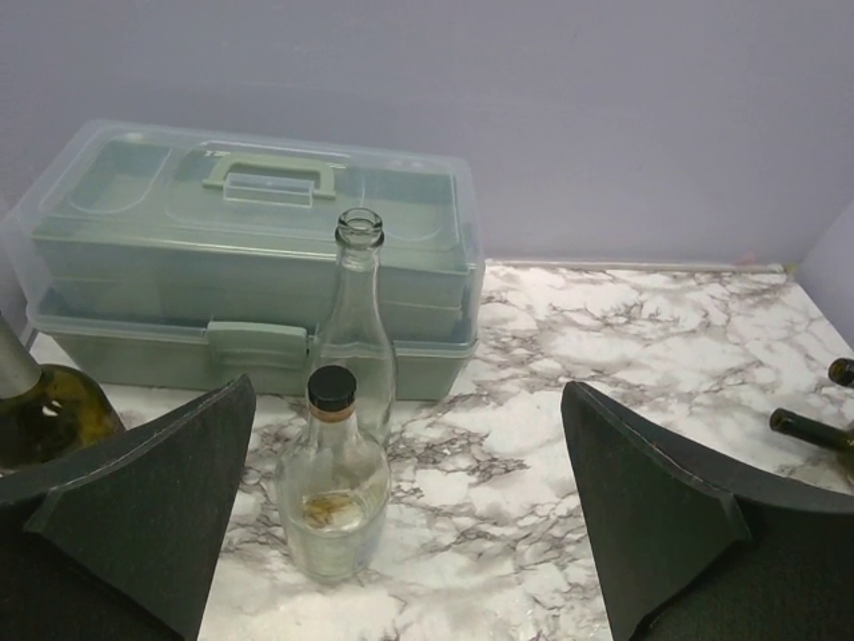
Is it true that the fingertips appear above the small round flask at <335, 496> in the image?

Yes.

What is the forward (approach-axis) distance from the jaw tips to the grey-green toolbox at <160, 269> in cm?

24.5 centimetres.

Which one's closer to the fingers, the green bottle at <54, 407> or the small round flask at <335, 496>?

The small round flask.

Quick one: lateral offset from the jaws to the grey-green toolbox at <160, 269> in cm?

Left 22.6 centimetres.

